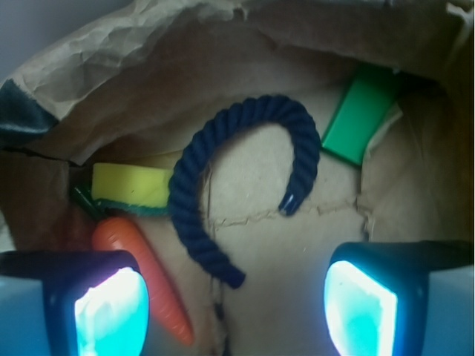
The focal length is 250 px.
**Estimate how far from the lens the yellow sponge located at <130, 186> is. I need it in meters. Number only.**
0.146

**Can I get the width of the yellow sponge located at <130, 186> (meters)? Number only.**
0.028

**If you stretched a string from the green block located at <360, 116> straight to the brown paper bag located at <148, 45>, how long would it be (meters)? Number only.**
0.134

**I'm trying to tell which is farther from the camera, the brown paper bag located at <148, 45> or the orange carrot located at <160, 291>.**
orange carrot

